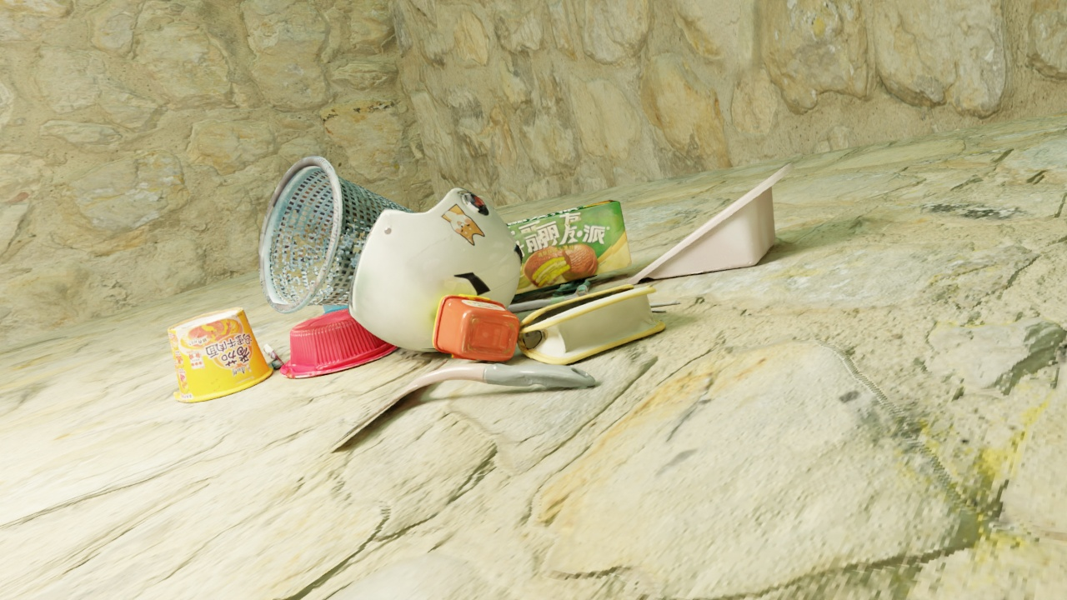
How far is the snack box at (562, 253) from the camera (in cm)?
128.4
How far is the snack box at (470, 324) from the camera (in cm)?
94.2
